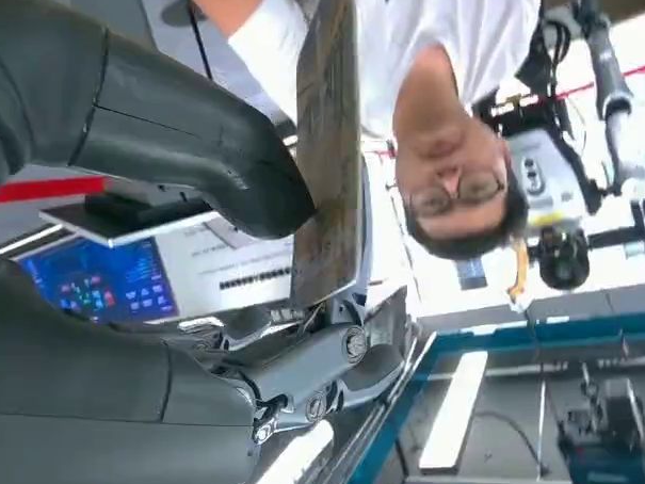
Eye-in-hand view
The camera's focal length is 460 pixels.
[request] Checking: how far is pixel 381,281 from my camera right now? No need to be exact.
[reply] The depth at pixel 381,281 is 5.4 m.
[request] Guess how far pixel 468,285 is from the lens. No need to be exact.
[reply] The distance between the lens and pixel 468,285 is 5.4 m.
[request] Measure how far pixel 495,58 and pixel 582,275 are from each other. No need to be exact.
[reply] The distance of pixel 495,58 from pixel 582,275 is about 1.3 m.
